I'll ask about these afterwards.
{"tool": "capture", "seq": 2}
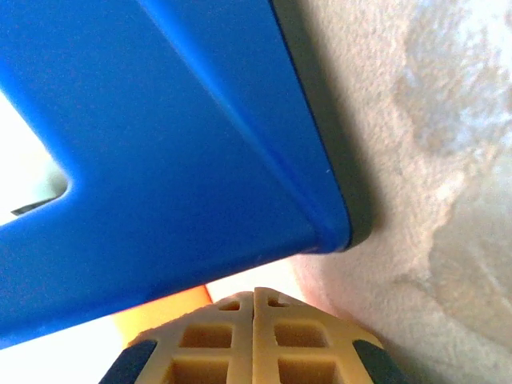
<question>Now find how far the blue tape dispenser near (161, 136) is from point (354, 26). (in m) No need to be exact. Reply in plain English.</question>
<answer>approx 0.03 m</answer>
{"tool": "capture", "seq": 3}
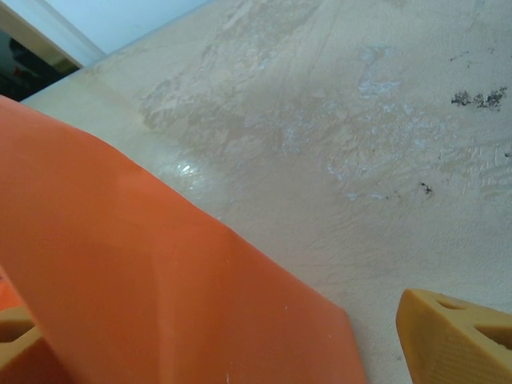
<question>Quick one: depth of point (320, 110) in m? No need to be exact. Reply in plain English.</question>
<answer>It's roughly 0.27 m from the lens.</answer>
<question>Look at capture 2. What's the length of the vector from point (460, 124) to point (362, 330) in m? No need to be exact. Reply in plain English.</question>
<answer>Somewhere around 0.05 m.</answer>
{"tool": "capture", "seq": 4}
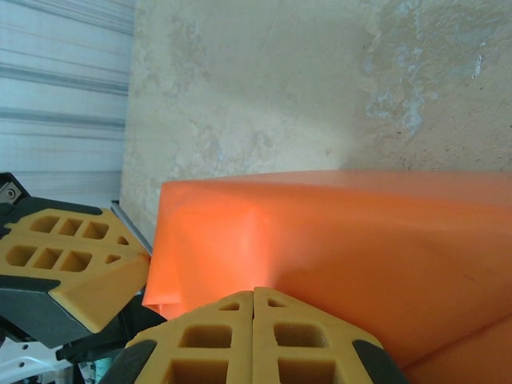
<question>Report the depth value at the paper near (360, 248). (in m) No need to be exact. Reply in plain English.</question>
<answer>I'd say 0.07 m.</answer>
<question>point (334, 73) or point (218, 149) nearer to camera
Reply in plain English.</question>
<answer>Point (334, 73) is closer.</answer>
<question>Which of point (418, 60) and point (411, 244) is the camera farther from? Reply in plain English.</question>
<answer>Point (418, 60) is more distant.</answer>
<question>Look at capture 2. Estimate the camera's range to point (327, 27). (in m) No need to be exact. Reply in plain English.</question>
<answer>Roughly 0.05 m.</answer>
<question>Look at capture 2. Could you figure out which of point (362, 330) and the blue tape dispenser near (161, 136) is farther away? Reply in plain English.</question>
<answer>Point (362, 330).</answer>
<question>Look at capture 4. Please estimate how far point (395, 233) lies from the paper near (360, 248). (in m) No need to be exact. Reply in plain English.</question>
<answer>They're about 0.01 m apart.</answer>
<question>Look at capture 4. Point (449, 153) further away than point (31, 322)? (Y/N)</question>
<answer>Y</answer>
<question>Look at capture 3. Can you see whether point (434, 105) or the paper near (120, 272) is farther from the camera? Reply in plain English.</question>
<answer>Point (434, 105).</answer>
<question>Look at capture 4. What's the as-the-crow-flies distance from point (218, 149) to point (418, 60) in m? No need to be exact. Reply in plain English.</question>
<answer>Estimated: 0.23 m.</answer>
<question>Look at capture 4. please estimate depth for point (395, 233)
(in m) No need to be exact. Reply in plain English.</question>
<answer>Its depth is about 0.06 m.</answer>
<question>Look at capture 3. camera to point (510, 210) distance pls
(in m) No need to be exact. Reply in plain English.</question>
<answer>Approximately 0.18 m.</answer>
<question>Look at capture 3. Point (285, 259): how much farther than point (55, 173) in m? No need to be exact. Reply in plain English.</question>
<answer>0.17 m farther.</answer>
